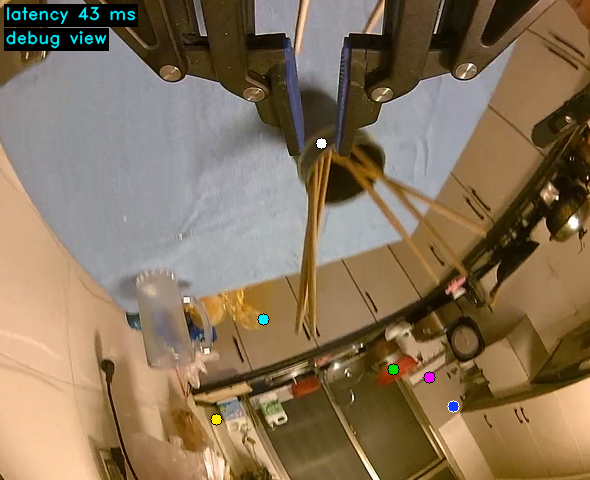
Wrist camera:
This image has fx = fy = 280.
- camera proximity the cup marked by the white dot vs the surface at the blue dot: the cup marked by the white dot
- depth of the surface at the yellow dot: 4.3 feet
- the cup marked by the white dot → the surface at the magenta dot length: 7.0 feet
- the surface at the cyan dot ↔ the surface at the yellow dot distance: 3.5 feet
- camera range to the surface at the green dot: 5.2 feet
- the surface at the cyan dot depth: 2.5 feet
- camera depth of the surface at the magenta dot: 5.7 feet
